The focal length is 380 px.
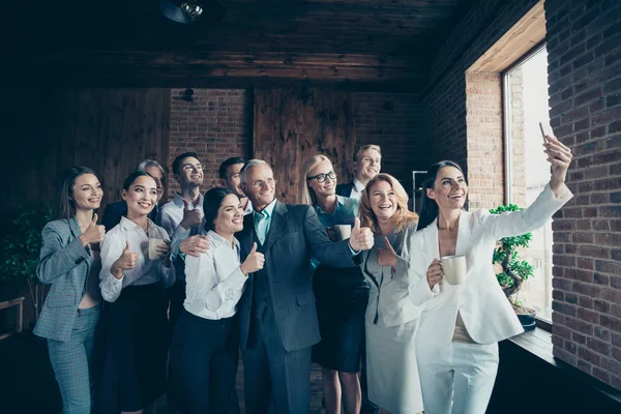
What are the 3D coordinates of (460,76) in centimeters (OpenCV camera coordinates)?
(157, -137, 393)

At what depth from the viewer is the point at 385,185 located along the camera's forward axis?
6.52ft

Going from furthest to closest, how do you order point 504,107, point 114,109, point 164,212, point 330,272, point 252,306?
1. point 114,109
2. point 504,107
3. point 164,212
4. point 330,272
5. point 252,306

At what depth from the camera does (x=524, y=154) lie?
136 inches

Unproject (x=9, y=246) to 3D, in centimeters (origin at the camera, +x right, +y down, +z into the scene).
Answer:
(-348, 46, 436)

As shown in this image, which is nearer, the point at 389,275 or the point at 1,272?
the point at 389,275

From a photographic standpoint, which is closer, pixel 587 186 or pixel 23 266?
pixel 587 186

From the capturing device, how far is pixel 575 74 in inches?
84.7

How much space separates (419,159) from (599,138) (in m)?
3.27

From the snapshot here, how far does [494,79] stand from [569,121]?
177 centimetres

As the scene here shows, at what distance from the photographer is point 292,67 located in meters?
4.92

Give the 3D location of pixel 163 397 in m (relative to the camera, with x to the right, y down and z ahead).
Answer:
(-1.14, 1.47, 2.90)

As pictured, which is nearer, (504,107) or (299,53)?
(504,107)

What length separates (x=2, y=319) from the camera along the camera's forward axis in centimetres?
491

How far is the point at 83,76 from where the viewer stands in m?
4.94

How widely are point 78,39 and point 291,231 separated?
14.3 feet

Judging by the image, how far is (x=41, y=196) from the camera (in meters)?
5.13

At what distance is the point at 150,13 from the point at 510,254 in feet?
13.6

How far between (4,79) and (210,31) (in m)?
3.03

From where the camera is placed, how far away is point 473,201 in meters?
3.72

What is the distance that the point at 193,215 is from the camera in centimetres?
234

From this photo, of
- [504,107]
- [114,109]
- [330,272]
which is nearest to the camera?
[330,272]

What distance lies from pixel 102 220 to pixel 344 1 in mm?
2952
